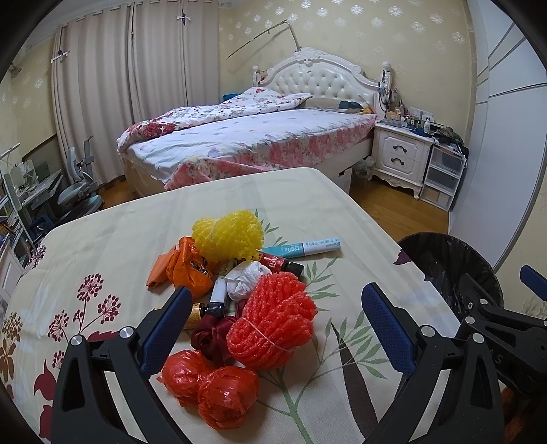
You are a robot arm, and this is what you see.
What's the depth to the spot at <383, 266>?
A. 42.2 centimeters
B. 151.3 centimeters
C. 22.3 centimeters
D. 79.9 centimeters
C. 22.3 centimeters
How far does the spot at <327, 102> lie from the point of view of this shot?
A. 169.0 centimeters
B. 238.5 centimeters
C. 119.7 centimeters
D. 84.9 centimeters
A. 169.0 centimeters
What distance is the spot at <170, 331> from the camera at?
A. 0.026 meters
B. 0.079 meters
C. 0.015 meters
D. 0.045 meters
B. 0.079 meters
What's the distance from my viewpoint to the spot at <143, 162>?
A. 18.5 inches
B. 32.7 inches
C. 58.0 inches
B. 32.7 inches
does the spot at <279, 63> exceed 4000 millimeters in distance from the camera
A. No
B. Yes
A. No
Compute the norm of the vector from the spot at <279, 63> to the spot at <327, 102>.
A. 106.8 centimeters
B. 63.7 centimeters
A. 106.8 centimeters
